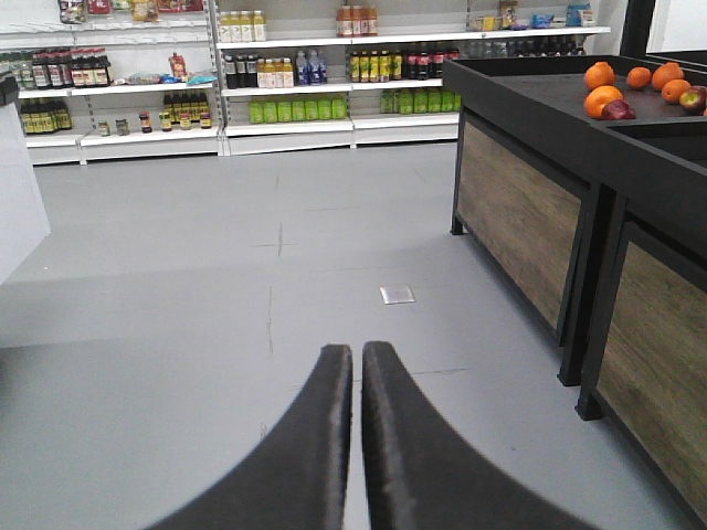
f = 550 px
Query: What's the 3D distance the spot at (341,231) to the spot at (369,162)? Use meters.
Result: 1.14 m
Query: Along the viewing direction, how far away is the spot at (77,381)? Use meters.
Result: 1.66 m
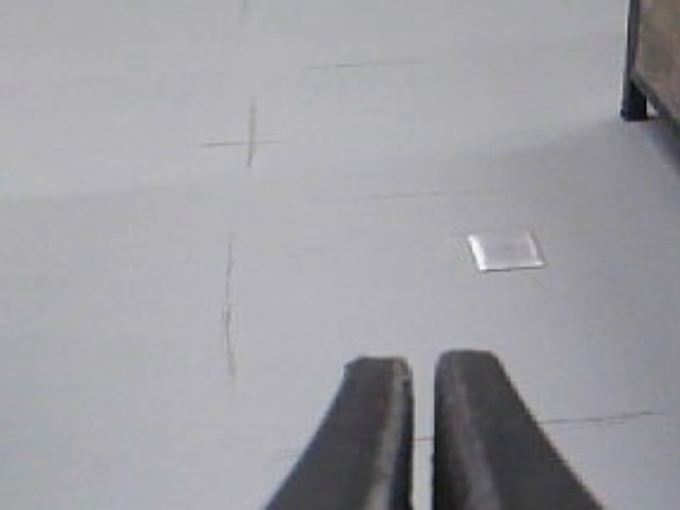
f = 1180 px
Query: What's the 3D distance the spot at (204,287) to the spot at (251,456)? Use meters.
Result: 0.45 m
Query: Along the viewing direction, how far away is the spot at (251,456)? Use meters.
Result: 1.63 m
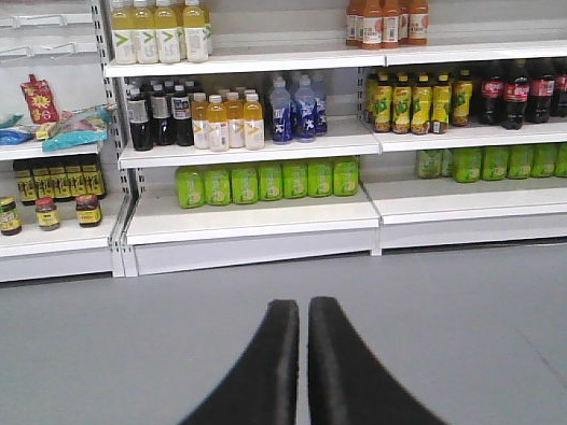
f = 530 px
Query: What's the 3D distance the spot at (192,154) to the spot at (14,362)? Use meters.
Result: 0.81 m
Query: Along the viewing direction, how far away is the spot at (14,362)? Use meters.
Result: 1.55 m
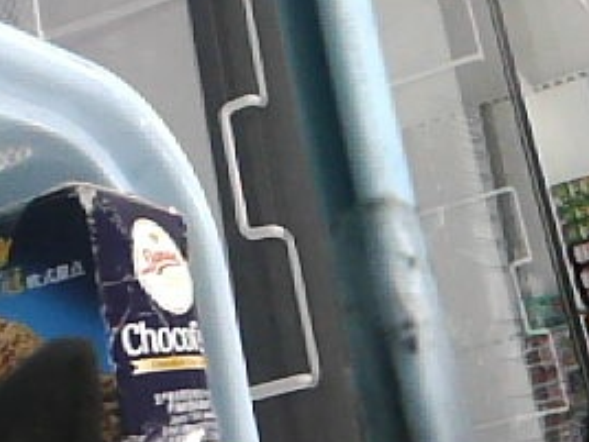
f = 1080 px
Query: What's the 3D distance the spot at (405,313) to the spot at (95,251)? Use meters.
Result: 0.14 m
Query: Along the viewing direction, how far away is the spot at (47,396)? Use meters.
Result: 0.10 m
